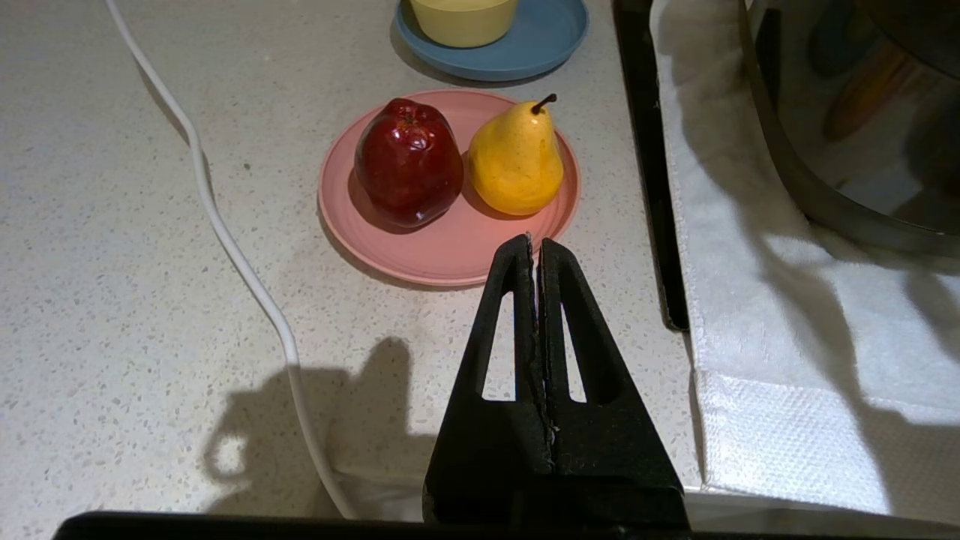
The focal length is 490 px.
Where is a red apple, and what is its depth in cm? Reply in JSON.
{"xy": [408, 163], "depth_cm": 29.0}
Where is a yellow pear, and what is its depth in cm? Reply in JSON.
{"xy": [514, 151], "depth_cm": 31.3}
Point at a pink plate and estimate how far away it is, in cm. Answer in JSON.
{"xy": [438, 253], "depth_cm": 33.5}
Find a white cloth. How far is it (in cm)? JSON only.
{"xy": [825, 316], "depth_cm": 31.6}
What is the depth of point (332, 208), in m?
0.334
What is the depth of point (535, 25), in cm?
46.6
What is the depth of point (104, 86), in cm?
42.0
